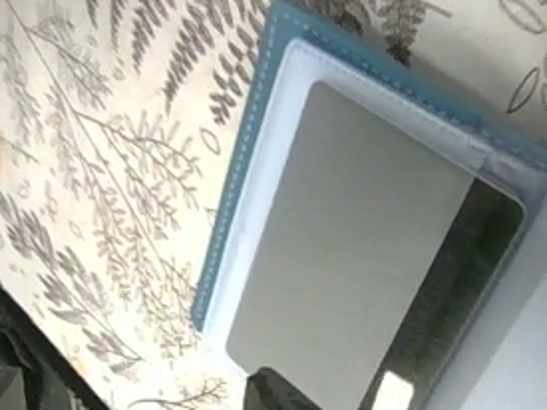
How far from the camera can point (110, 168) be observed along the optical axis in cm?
28.7

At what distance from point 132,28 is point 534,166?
0.442ft

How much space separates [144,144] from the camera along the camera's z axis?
269mm

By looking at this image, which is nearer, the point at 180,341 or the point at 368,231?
the point at 368,231

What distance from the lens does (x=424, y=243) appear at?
0.193 m

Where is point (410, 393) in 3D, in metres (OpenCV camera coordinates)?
(0.030, 0.043, 0.198)

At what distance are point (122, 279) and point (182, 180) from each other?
56 millimetres

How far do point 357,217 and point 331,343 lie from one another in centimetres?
3.4

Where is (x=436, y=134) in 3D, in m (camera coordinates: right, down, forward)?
(0.033, -0.014, 0.188)

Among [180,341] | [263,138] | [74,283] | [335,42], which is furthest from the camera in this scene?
[74,283]

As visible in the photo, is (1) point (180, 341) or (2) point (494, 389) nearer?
(2) point (494, 389)

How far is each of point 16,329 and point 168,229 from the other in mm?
137

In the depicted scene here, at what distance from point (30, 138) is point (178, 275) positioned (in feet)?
0.311

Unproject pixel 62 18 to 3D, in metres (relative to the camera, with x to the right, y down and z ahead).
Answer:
(-0.071, -0.062, 0.288)

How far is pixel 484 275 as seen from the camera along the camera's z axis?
0.179 metres

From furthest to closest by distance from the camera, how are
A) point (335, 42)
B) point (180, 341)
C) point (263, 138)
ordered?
1. point (180, 341)
2. point (263, 138)
3. point (335, 42)

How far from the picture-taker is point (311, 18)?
20.8cm

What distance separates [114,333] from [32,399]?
8.5cm

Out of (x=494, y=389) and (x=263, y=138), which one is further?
(x=263, y=138)

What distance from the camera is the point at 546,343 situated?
0.169 meters

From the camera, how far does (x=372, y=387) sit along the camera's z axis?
0.683 feet

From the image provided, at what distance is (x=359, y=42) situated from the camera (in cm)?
20.0

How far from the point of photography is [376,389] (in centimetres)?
20.7
